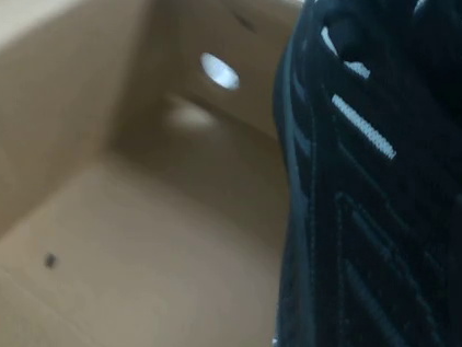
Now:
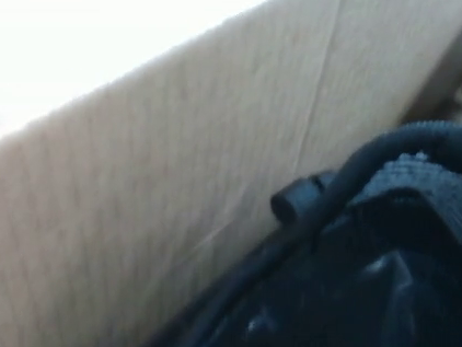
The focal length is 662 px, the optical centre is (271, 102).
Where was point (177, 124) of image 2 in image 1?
out of view
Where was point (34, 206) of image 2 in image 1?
out of view
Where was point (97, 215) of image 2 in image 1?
out of view
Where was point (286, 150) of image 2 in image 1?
out of view
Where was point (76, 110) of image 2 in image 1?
out of view
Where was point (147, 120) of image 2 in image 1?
out of view
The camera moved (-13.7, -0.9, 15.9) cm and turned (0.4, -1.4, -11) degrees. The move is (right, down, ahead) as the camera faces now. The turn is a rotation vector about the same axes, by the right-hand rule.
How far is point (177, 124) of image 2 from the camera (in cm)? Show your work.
Same point in image 1: out of view, so can't triangulate
Estimated depth ≈ 12.9 cm
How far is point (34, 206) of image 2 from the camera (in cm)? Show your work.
Same point in image 1: out of view, so can't triangulate
Estimated depth ≈ 11.2 cm
